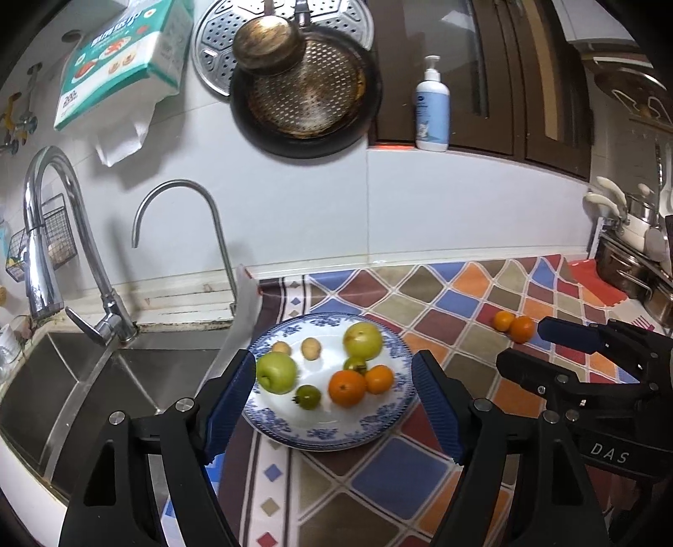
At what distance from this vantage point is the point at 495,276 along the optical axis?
0.456m

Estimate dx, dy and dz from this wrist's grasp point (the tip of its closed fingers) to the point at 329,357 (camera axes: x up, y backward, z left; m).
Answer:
(-0.058, -0.197, 0.004)

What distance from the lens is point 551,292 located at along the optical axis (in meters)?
0.416

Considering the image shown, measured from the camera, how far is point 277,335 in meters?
0.361

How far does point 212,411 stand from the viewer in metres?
0.071

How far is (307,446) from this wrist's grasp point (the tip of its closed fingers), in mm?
143

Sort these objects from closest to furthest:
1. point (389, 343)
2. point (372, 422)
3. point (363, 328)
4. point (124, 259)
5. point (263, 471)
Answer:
point (263, 471), point (372, 422), point (363, 328), point (389, 343), point (124, 259)

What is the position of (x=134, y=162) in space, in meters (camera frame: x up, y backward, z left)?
(0.223, -0.323, 0.357)

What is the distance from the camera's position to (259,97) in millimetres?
277

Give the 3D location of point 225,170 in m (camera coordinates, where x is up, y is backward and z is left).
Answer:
(0.187, -0.363, 0.174)

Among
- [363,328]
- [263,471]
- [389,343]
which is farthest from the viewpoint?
[389,343]

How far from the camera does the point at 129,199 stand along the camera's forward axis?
14.00 inches

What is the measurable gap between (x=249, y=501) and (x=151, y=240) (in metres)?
0.460

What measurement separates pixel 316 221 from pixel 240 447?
350 millimetres

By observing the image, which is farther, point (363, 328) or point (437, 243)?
point (437, 243)

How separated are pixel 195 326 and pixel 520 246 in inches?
27.84

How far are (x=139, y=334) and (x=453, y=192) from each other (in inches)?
26.18

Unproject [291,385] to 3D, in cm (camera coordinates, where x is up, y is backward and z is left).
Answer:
(-11.0, -27.0, 4.6)

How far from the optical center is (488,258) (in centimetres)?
46.4

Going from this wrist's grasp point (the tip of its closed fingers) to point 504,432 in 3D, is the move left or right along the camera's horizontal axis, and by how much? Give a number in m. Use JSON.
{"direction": "right", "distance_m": 0.053}

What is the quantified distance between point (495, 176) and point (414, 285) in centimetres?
27.5

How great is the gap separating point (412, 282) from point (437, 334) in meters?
0.126

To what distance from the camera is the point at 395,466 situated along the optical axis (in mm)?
195

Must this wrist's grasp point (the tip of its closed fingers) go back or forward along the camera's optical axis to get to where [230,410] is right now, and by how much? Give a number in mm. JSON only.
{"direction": "back", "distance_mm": 50}

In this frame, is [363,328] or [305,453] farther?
[363,328]

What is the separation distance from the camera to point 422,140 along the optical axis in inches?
15.16
